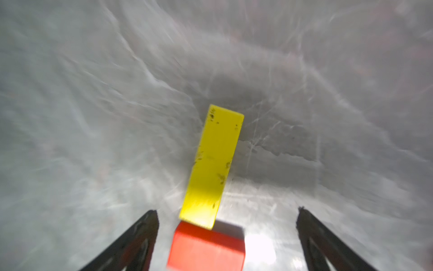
Question: Please find the distance between the yellow block at (214, 164) and the gripper's fingertips.
Answer: 1.5 inches

Question: Please find the distance between the red block at (205, 248) and the gripper's fingertips.
Answer: 1.8 inches

